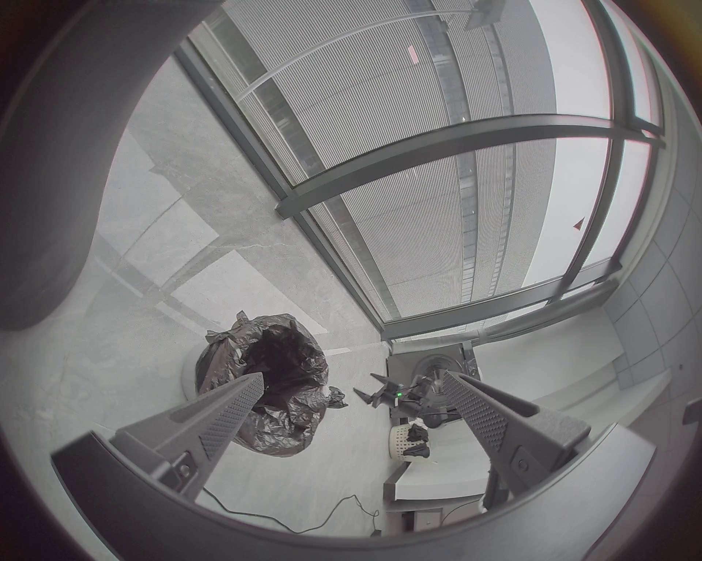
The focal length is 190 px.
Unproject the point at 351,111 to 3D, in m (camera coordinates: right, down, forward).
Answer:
(0.000, -0.563, 0.503)

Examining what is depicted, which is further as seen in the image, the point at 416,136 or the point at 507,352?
the point at 507,352

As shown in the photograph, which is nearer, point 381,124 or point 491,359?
point 381,124

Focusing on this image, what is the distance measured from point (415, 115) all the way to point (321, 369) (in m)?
0.804

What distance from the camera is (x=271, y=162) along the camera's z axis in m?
0.635

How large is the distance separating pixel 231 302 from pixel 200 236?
0.188 m

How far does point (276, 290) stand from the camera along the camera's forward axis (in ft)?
2.013

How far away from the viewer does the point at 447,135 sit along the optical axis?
513mm

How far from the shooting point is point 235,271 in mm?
477

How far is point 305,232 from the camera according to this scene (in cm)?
85.7

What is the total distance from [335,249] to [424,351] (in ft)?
3.896

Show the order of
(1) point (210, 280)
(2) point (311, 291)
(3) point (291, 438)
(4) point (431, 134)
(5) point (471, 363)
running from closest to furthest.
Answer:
(3) point (291, 438), (1) point (210, 280), (4) point (431, 134), (2) point (311, 291), (5) point (471, 363)

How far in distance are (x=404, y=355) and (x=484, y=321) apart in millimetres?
807

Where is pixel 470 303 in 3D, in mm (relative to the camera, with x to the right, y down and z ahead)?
(994, 193, 1430)

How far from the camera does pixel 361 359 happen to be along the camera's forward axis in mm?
1103

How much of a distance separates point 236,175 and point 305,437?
0.740 metres

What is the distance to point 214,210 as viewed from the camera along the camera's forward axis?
0.437 metres

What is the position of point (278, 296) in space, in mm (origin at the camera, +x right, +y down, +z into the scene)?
(-246, 54, 617)

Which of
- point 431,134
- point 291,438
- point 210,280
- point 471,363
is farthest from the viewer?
point 471,363

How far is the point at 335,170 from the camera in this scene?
64.5 centimetres

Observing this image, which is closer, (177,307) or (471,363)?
(177,307)

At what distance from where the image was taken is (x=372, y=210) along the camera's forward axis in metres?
0.814

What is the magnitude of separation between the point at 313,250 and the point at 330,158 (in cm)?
42.8
